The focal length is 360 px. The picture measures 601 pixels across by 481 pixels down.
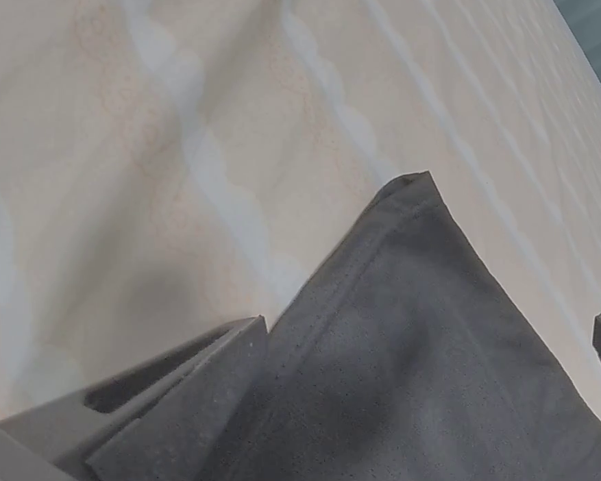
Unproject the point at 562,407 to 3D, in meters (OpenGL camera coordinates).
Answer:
(0.158, -0.122, -0.190)

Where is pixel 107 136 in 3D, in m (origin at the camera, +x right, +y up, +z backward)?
(-0.062, 0.029, -0.108)

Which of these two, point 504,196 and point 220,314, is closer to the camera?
point 220,314

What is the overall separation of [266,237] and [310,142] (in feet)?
0.152

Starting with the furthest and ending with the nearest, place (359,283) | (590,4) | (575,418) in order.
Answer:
(590,4) → (575,418) → (359,283)

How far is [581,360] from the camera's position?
231mm

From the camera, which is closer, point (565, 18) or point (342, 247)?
point (342, 247)

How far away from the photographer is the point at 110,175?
0.352 ft

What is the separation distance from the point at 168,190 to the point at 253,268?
0.037 metres

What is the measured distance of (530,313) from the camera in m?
0.207

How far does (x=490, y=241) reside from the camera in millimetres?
201

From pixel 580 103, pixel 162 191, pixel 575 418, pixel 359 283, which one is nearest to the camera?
pixel 162 191

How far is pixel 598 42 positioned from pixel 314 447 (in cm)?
148.0

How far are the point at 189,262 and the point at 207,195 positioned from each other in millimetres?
23

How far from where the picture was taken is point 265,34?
14.6cm

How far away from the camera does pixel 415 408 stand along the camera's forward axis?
139 mm

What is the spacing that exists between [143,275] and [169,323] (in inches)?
0.61

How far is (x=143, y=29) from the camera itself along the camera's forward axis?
0.118 meters

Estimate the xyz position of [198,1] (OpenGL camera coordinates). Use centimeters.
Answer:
(-4.9, 9.3, -13.0)

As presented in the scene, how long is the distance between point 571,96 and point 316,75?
1.711 ft

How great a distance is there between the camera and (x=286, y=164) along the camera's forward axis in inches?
5.59

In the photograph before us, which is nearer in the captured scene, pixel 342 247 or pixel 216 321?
pixel 216 321

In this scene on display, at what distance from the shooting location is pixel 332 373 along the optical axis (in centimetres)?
12.7
